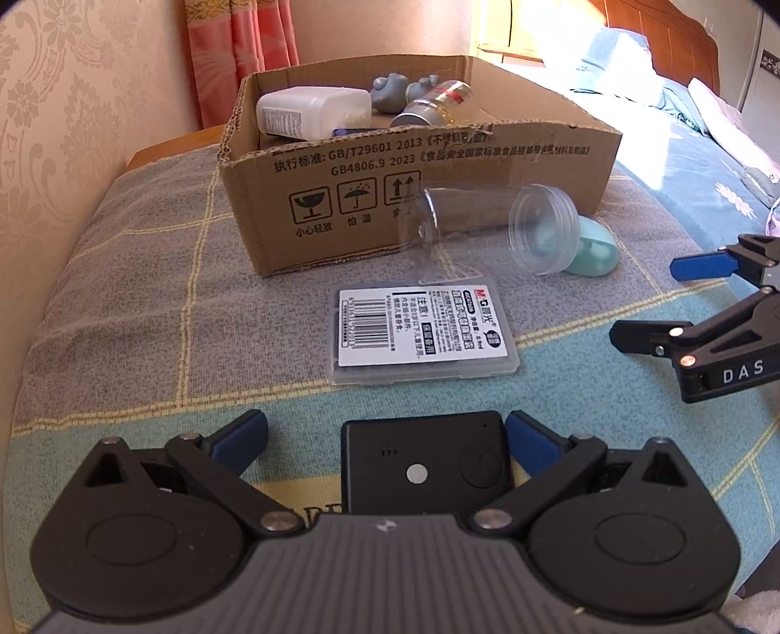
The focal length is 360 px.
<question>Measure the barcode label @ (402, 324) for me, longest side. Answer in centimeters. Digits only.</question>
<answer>7.5</answer>
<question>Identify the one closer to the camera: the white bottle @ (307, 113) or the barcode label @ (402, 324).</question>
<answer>barcode label</answer>
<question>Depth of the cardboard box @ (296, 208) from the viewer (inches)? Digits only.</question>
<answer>6.7</answer>
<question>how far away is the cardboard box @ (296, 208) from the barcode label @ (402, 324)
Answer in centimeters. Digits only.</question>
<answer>7.8</answer>
